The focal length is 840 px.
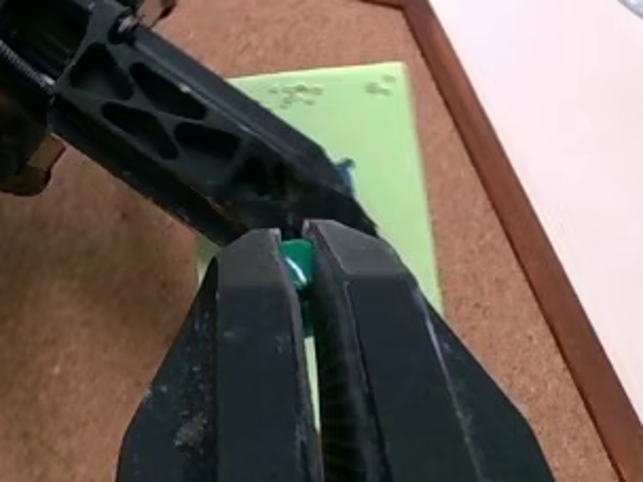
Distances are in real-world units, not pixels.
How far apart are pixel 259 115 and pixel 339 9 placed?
0.671 ft

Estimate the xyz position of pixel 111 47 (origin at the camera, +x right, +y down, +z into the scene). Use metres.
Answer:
(-0.040, -0.036, 0.151)

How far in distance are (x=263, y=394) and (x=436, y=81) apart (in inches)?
11.74

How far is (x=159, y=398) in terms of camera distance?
6.9 centimetres

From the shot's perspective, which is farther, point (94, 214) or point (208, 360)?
point (94, 214)

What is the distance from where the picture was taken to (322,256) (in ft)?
0.30

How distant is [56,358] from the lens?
19.7cm

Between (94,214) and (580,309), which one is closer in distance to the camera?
(94,214)

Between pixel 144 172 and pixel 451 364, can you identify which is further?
pixel 144 172

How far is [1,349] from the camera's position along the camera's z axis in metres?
0.19

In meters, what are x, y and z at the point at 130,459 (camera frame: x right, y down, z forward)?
(-0.015, 0.017, 0.064)

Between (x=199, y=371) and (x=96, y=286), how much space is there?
5.93 inches

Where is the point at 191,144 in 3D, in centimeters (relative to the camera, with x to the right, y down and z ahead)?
(-2.5, -1.8, 15.7)

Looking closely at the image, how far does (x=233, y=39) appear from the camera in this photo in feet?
1.01

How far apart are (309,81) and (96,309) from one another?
3.13 inches

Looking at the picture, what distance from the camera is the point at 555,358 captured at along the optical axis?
0.928ft

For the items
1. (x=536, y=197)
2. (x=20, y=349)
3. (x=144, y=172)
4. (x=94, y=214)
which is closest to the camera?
(x=144, y=172)

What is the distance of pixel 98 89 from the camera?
153 mm

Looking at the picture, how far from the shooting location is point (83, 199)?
229 millimetres

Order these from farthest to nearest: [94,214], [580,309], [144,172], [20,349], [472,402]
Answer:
[580,309] > [94,214] > [20,349] > [144,172] > [472,402]

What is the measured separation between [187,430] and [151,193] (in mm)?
100

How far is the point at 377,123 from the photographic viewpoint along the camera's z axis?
0.637ft
